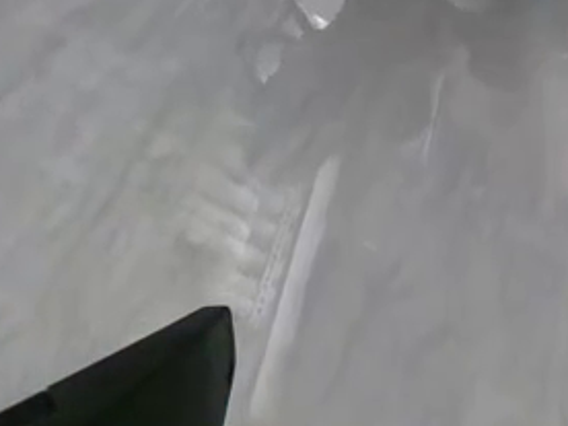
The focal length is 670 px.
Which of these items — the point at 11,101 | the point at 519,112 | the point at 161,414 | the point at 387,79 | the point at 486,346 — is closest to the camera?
the point at 161,414

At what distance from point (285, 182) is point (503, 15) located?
169 millimetres

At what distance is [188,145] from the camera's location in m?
0.173

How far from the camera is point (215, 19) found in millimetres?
201

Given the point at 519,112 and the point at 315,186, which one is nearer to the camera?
the point at 315,186

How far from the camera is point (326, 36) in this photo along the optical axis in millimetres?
223

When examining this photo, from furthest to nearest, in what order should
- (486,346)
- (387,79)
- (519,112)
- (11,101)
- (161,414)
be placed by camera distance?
(519,112) → (387,79) → (486,346) → (11,101) → (161,414)

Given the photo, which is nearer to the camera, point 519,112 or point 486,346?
point 486,346

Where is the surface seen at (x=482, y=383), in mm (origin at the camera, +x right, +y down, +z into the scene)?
(56, 48, 179)

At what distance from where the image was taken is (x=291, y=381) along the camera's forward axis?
15.3cm

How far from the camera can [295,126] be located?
19.5 cm

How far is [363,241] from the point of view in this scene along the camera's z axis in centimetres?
18.5

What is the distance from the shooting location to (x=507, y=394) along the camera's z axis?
0.181 metres

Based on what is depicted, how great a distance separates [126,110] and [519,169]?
0.468ft

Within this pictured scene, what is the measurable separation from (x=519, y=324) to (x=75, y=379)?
0.153m

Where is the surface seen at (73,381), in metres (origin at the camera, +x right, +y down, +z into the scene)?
(-0.023, 0.019, 0.080)

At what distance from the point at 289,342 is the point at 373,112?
0.294ft

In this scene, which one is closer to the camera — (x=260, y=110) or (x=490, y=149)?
(x=260, y=110)

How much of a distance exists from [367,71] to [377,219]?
59 millimetres

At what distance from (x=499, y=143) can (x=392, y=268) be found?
8.6 centimetres

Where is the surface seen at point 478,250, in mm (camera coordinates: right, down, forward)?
(62, 12, 206)

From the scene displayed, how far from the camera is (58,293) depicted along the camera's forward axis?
5.51 inches

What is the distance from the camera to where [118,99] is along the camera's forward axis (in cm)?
17.0
